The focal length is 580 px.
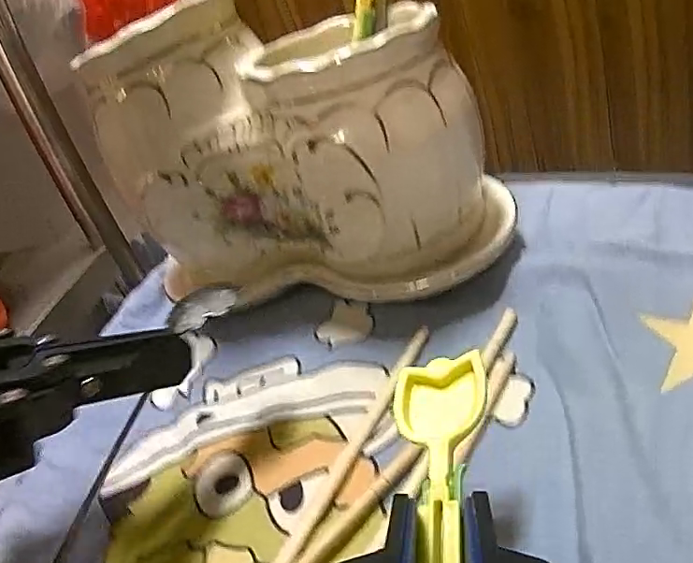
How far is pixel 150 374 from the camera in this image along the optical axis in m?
0.177

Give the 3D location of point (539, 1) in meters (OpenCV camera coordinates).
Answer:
(0.316, -0.511, 0.898)

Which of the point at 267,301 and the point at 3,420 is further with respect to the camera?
the point at 267,301

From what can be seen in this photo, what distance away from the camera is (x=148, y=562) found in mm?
191

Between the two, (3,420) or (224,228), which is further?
(224,228)

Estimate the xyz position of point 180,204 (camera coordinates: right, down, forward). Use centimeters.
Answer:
(-7.2, -3.5, 24.2)

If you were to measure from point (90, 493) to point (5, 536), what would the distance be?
58mm

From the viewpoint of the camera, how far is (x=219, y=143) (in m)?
0.226

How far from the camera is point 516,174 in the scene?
1.159 metres

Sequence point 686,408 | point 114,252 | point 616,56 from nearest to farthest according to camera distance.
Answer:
point 686,408 → point 114,252 → point 616,56

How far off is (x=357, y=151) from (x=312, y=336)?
96 mm

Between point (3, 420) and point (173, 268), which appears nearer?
point (3, 420)

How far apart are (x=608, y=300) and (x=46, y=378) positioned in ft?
0.656

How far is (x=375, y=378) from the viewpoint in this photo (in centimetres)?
22.8

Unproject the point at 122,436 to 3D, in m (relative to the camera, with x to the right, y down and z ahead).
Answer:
(-0.108, 0.069, 0.252)

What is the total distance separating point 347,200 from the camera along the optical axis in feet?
0.695

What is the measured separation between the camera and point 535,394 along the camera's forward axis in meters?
0.194

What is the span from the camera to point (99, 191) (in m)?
0.567

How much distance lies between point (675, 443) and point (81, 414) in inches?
10.75

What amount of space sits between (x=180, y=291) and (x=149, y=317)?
44 mm

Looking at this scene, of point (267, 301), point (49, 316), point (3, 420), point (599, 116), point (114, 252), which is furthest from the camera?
point (599, 116)

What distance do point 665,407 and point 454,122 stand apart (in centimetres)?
12.8

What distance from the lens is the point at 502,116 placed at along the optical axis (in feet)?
3.556
